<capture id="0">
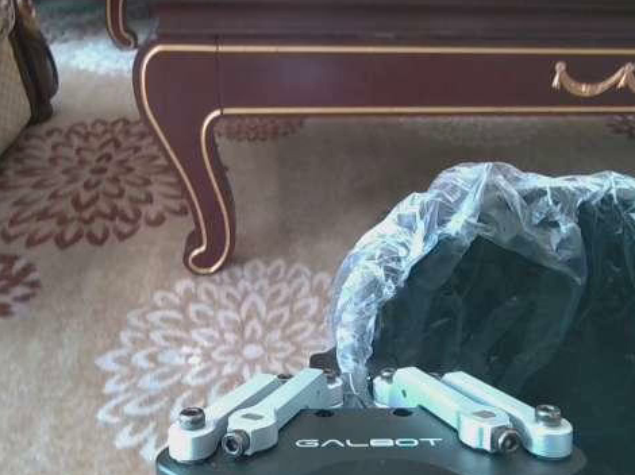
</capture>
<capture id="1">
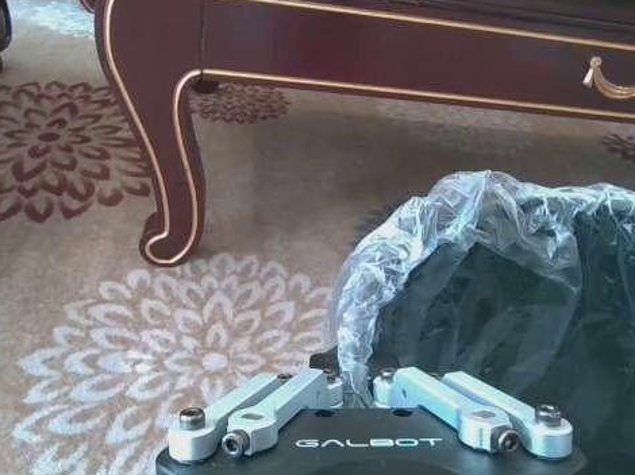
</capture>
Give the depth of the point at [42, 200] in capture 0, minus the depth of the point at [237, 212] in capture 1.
17.7 cm
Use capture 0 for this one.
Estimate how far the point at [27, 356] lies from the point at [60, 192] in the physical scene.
47.9 cm
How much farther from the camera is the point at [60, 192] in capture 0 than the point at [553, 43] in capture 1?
50.5 cm
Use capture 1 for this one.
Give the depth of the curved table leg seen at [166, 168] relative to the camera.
73.7 cm
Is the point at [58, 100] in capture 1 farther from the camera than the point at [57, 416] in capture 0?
Yes
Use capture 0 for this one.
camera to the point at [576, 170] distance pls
132.6 cm
